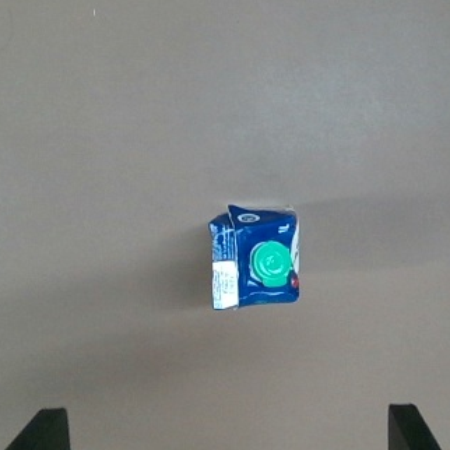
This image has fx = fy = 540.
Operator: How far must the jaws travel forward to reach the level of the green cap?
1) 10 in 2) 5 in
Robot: 1)
